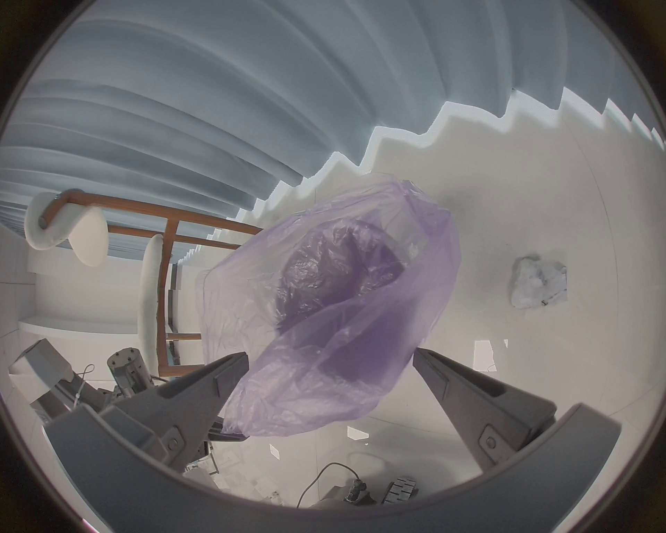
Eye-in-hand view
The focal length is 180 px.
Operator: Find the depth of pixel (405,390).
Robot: around 346 mm
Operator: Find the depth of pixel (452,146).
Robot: around 327 mm
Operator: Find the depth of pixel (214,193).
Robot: around 623 mm
